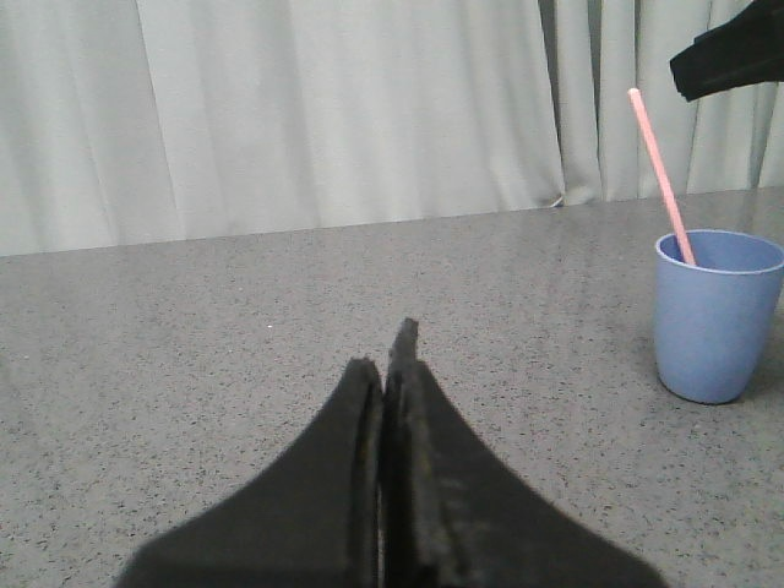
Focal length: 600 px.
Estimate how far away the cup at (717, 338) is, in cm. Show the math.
Physical size ~ 12.0 cm
Opposite edges: (716, 403), (720, 231)
Apparent size = sqrt((720 - 716)**2 + (403 - 231)**2) = 172 px
Depth = focal length * physical size / apparent size = 600 * 12.0 / 172 = 41.9 cm
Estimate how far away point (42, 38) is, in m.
0.71
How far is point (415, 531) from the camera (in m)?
0.07
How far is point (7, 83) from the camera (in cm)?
73.0
